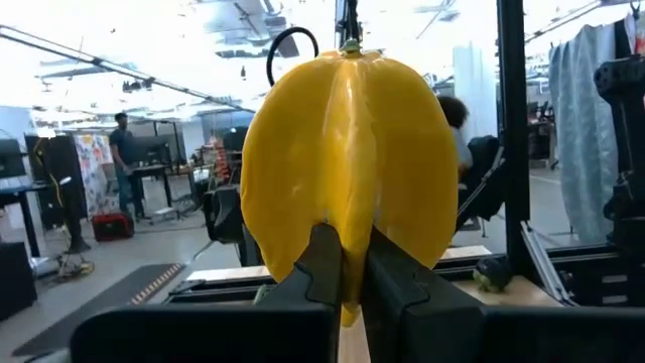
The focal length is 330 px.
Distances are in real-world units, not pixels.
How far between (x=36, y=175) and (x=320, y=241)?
4928 millimetres

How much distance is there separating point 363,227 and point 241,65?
18.662ft

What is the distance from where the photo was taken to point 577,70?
244.2cm

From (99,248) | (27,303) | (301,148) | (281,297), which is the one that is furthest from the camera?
(99,248)

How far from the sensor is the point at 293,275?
70 millimetres

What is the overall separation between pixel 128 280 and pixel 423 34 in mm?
4872

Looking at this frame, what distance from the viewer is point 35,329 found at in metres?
2.45

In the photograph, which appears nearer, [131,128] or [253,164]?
[253,164]

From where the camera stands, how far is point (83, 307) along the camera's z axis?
9.020ft

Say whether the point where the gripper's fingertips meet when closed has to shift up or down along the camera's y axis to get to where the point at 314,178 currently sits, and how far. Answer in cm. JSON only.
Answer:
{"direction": "up", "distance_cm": 2.1}

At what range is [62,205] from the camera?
3.98m

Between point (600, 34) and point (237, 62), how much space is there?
180.03 inches

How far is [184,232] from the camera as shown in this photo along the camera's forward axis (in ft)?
15.93

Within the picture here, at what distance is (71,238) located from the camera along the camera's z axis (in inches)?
159.98

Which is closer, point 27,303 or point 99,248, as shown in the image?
point 27,303

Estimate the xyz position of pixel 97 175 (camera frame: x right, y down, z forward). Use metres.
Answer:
(-3.448, -0.125, 4.906)

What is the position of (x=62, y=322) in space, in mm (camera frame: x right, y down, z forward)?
(-2026, 1068, 2501)

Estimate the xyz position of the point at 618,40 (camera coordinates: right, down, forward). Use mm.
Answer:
(2035, -993, 2241)

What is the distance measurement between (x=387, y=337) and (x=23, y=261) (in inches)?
152.82

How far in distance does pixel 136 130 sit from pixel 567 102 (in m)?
5.60

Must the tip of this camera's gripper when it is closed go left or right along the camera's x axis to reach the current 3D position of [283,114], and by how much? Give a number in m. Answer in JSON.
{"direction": "left", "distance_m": 0.025}

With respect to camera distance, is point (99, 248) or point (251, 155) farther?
point (99, 248)

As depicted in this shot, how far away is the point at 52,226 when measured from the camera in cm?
398.4

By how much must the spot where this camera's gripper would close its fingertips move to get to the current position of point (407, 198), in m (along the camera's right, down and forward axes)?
(0.020, -0.014, 0.007)

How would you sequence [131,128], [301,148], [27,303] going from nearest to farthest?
[301,148]
[27,303]
[131,128]

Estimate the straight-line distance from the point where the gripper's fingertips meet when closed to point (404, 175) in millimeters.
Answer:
29

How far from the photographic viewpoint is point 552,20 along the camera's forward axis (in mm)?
3772
